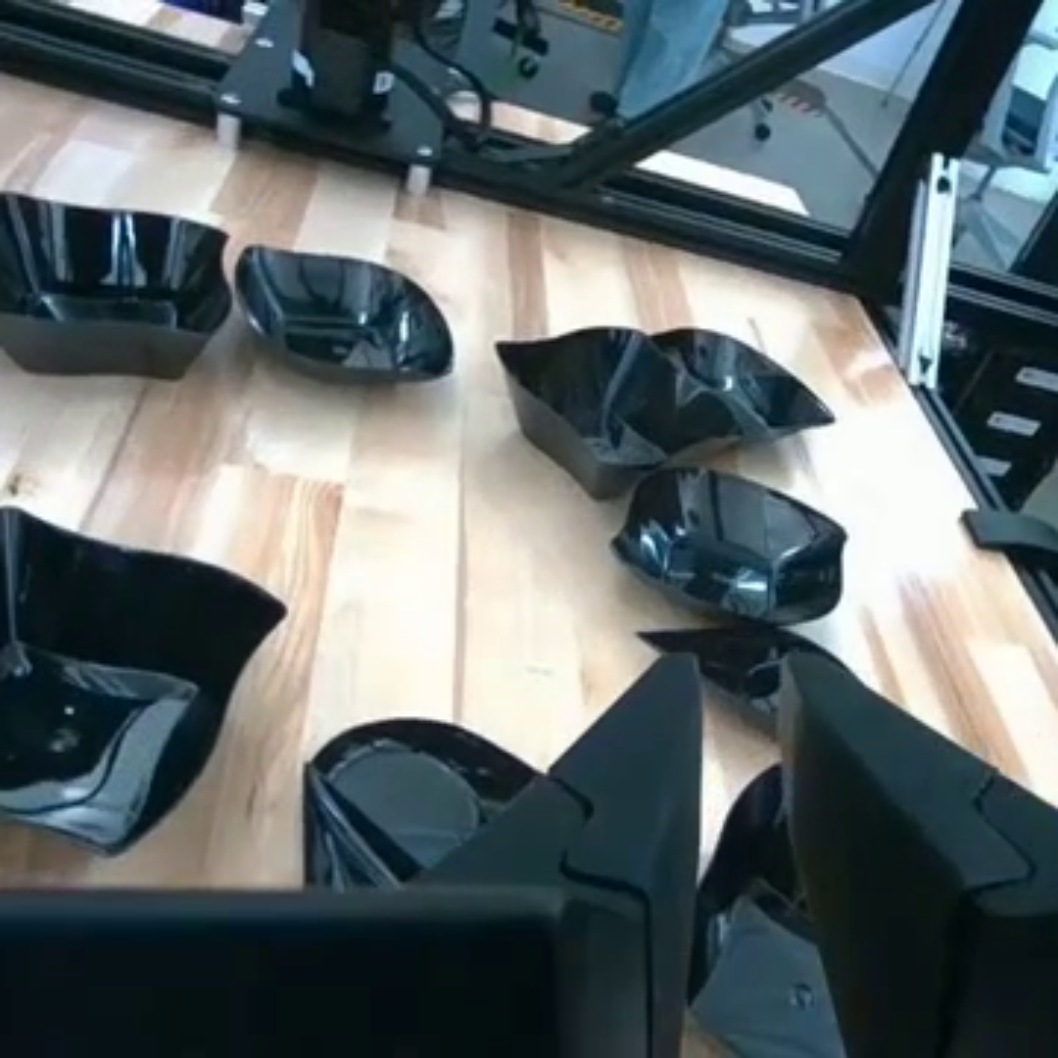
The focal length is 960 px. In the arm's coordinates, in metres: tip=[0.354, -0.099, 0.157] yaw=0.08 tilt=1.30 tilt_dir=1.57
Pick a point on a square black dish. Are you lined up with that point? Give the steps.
Square black dish: pixel (16, 700)
Going straight down, the gripper lands: below the image
Gap right in the image ≈ -0.149 m
Gap up in the image ≈ 0.103 m
Image right, in the arm's axes = (cos(yaw), sin(yaw)) = (cos(0.08), sin(0.08)) = (0.997, 0.080)
Image up, in the arm's axes = (-sin(yaw), cos(yaw)) = (-0.080, 0.997)
Move = gap right · image right + gap up · image up = -0.149 · (0.997, 0.080) + 0.103 · (-0.080, 0.997) = (-0.157, 0.091) m
New position = tip + move = (0.354, -0.099) + (-0.157, 0.091) = (0.197, -0.008) m
Distance to move = √((-0.157)² + 0.091²) = 0.181 m
Lined up (within 0.02 m)? 0.181 ≥ 0.02, so no
